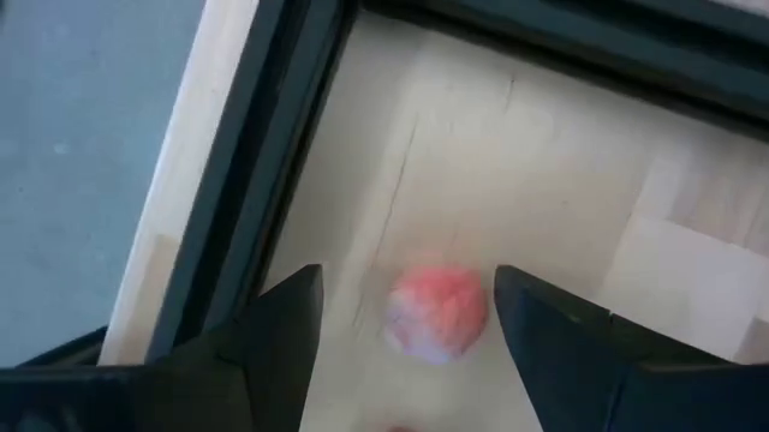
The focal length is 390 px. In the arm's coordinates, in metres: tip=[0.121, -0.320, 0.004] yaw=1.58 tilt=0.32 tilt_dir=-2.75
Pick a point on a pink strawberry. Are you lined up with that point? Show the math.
Pink strawberry: at (439, 311)
Where the gripper would land: (422, 276)
Gap right in the picture ≈ 0.005 m
Gap up in the picture ≈ -0.009 m
Picture right, in the arm's axes = (cos(yaw), sin(yaw)) = (cos(1.58), sin(1.58)) = (-0.009, 1.000)
Picture up, in the arm's axes = (-sin(yaw), cos(yaw)) = (-1.000, -0.009)
Move = gap right × picture right + gap up × picture up = 0.005 × (-0.009, 1.000) + (-0.009) × (-1.000, -0.009) = (0.009, 0.005) m
Goal = tip + move = (0.121, -0.320) + (0.009, 0.005) = (0.130, -0.315) m
Length of the move = √(0.009² + 0.005²) = 0.010 m
Lined up (within 0.02 m)? 0.010 < 0.02, so yes
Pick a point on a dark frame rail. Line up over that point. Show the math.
Dark frame rail: at (258, 144)
Where the gripper would land: (422, 276)
Gap right in the picture ≈ -0.043 m
Gap up in the picture ≈ 0.037 m
Picture right, in the arm's axes = (cos(yaw), sin(yaw)) = (cos(1.58), sin(1.58)) = (-0.009, 1.000)
Picture up, in the arm's axes = (-sin(yaw), cos(yaw)) = (-1.000, -0.009)
Move = gap right × picture right + gap up × picture up = -0.043 × (-0.009, 1.000) + 0.037 × (-1.000, -0.009) = (-0.037, -0.043) m
Goal = tip + move = (0.121, -0.320) + (-0.037, -0.043) = (0.084, -0.363) m
Length of the move = √((-0.037)² + (-0.043)²) = 0.057 m
Lined up already (within 0.02 m)? 0.057 ≥ 0.02, so no
